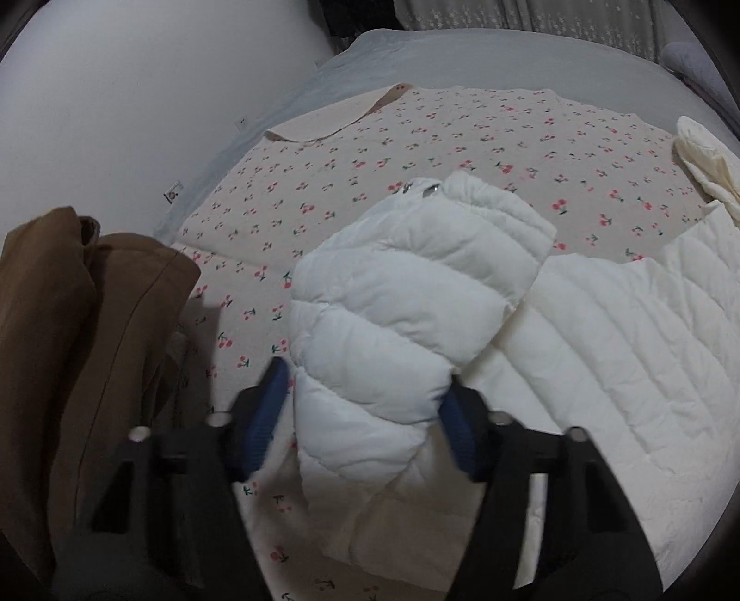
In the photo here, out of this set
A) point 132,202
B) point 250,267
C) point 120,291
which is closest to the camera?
point 120,291

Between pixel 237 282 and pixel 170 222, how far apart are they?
9.67 inches

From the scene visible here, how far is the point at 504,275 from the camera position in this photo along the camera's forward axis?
3.70 inches

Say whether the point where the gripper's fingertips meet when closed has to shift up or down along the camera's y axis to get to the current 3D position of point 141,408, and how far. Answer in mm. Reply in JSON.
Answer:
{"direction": "down", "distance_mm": 27}

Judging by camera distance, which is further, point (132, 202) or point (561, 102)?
point (132, 202)

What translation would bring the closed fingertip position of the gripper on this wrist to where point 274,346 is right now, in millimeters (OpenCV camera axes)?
(-59, 2, 62)

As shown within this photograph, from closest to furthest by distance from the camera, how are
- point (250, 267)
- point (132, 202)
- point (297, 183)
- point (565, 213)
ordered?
point (565, 213), point (250, 267), point (297, 183), point (132, 202)

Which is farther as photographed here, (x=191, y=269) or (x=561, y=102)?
(x=561, y=102)

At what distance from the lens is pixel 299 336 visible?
0.367 ft

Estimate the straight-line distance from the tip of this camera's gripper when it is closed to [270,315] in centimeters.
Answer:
10.4

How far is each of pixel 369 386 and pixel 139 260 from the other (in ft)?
0.55

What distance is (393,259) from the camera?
0.10 meters

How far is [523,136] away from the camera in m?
0.23

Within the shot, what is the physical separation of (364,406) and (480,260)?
67 millimetres

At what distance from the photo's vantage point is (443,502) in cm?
10.5

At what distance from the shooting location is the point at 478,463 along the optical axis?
6.1 cm

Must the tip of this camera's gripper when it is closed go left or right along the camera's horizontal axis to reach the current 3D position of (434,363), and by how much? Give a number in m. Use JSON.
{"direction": "right", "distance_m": 0.026}

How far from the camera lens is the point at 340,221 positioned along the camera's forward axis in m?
0.24

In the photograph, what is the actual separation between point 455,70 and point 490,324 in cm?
54.6

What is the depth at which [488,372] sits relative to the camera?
128mm

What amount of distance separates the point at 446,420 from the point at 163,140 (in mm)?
1291

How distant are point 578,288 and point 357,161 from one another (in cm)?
24.5

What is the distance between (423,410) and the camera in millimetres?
93

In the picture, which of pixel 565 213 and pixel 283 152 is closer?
pixel 565 213

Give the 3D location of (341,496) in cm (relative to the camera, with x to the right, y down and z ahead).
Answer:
(-0.7, 8.8, 10.1)

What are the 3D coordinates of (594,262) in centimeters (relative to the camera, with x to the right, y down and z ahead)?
(16.0, -2.2, 14.3)

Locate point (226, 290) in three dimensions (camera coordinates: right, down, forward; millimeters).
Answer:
(-121, -3, 241)
